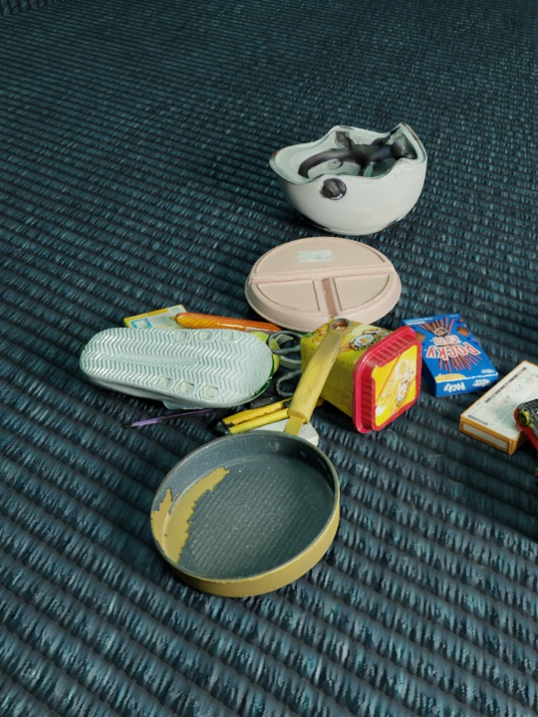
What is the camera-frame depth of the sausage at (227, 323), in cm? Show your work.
Edges: (175, 319), (279, 327)
Physical span parallel to the image plane ≈ 14.4 cm
Span in pixels = √((279 − 175)² + (327 − 319)²) = 104 px
Focal length ≈ 910 px
Distance from the camera = focal length × physical span / span in pixels = 910 × 14.4 / 104 = 126.0 cm
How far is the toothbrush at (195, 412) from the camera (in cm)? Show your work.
Edges: (127, 424), (280, 398)
Physical span parallel to the image plane ≈ 19.4 cm
Span in pixels = √((280 − 127)² + (424 − 398)²) = 155 px
Distance from the camera = focal length × physical span / span in pixels = 910 × 19.4 / 155 = 113.9 cm
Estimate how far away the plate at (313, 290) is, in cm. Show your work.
Edges: (244, 294), (398, 274)
Physical span parallel to the image plane ≈ 22.6 cm
Span in pixels = √((398 − 244)² + (294 − 274)²) = 155 px
Distance from the camera = focal length × physical span / span in pixels = 910 × 22.6 / 155 = 132.7 cm
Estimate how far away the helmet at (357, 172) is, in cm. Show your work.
Edges: (268, 164), (427, 164)
Physical span parallel to the image plane ≈ 26.7 cm
Span in pixels = 427 − 268 = 159 px
Distance from the camera = focal length × physical span / span in pixels = 910 × 26.7 / 159 = 152.8 cm
